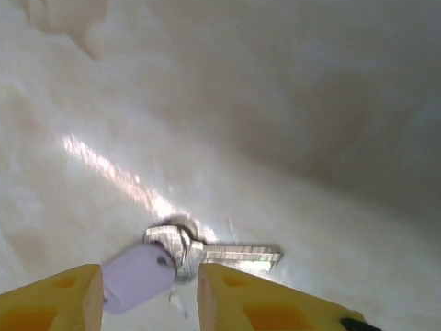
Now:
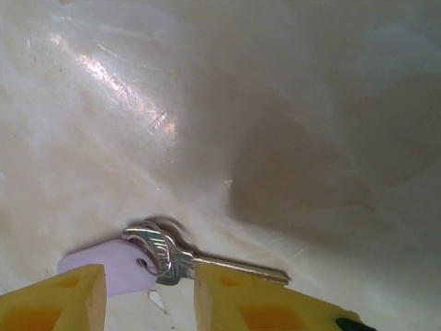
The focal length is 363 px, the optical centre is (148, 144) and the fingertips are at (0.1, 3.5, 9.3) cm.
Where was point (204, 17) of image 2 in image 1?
[192, 58]
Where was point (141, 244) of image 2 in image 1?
[160, 245]
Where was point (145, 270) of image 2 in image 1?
[165, 269]
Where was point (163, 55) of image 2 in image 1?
[167, 88]
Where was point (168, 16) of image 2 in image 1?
[168, 61]
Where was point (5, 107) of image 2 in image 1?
[49, 145]
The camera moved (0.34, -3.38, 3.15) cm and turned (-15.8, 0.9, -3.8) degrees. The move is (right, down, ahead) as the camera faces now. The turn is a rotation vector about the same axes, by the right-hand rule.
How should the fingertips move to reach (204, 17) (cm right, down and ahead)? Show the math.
In image 1: (192, 58)
Lens distortion: small
Without the rotation = (192, 58) rotated by (15.8, -0.9, 3.8) degrees = (201, -54)
Parallax in y = -54 - 17 = -71 px
Pixels from centre = -54 - 144 = -198 px
Depth = (focal length * move down - pixels from centre * move ahead) / parallax = (363 * (-3.38) - (-198) * 3.15) / (-71) = (-1226.94 - (-623.7)) / (-71) = -603.24 / (-71) = 8.5 cm
Right of the camera = (x - centre x) * depth / focal length = (204 - 148) * 8.5 / 363 = 1.3 cm
Down from the camera = (y - centre y) * depth / focal length = (17 - 144) * 8.5 / 363 = -3.0 cm
From the fingertips = (right, down, depth) - fingertips = (1.3, -3.0, 8.5) - (0.1, 3.5, 9.3) = (1.2, -6.5, -0.8) cm
Would closing now pinch that exact spot? no
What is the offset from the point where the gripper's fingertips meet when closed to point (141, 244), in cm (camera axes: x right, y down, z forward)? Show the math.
In image 1: (160, 245)
Lens distortion: small
Without the rotation = (160, 245) rotated by (15.8, -0.9, 3.8) degrees = (151, 143)
Parallax in y = 143 - 244 = -101 px
Pixels from centre = 143 - 144 = -1 px
Depth = (focal length * move down - pixels from centre * move ahead) / parallax = (363 * (-3.38) - (-1) * 3.15) / (-101) = (-1226.94 - (-3.15)) / (-101) = -1223.79 / (-101) = 12.1 cm
Right of the camera = (x - centre x) * depth / focal length = (141 - 148) * 12.1 / 363 = -0.2 cm
Down from the camera = (y - centre y) * depth / focal length = (244 - 144) * 12.1 / 363 = 3.3 cm
From the fingertips = (right, down, depth) - fingertips = (-0.2, 3.3, 12.1) - (0.1, 3.5, 9.3) = (-0.3, -0.2, 2.8) cm
Would closing now pinch that exact spot? no
